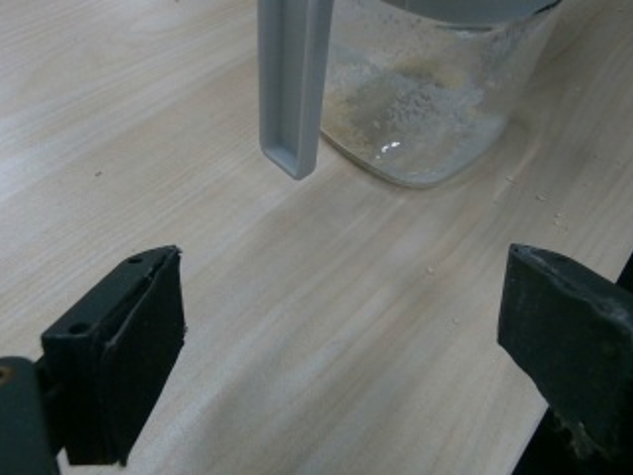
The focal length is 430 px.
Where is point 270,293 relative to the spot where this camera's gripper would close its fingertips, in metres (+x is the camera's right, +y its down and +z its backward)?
(-0.023, 0.011, -0.029)

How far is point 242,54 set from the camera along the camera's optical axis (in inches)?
8.94

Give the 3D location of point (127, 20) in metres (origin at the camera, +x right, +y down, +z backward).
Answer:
(-0.109, -0.125, -0.244)

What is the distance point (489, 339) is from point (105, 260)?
0.131m

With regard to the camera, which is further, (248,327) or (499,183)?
(499,183)

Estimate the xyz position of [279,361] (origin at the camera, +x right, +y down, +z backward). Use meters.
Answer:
(-0.011, 0.038, -0.130)

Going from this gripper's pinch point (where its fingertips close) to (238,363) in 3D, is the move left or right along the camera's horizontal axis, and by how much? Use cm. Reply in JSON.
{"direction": "left", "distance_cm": 3.1}

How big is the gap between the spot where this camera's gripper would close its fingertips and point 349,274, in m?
0.036

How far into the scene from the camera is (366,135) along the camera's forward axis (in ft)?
0.543

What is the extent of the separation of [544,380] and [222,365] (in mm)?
86

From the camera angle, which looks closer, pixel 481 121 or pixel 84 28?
pixel 481 121

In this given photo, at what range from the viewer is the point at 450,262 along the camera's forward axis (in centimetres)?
15.3

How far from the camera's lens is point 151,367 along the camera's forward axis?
0.264 feet

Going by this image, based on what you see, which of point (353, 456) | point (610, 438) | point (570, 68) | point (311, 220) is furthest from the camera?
point (570, 68)

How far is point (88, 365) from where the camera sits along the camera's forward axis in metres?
0.062

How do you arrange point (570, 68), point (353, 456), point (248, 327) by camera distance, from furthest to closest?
point (570, 68)
point (248, 327)
point (353, 456)

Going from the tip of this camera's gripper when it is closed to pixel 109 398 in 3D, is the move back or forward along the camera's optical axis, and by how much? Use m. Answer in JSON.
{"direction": "back", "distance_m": 0.049}

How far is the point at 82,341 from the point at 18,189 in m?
0.137

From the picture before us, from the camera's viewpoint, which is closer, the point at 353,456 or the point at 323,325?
the point at 353,456

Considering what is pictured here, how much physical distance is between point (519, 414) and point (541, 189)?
9.5cm

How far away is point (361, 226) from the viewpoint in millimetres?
161

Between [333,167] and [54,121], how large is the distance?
0.127 meters

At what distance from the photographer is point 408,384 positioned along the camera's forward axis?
12.7 centimetres

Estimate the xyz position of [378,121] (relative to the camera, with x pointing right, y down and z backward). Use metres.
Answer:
(0.023, -0.042, -0.157)

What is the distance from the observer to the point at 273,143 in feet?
0.477

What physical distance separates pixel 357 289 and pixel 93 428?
0.095 meters

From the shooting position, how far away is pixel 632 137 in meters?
0.198
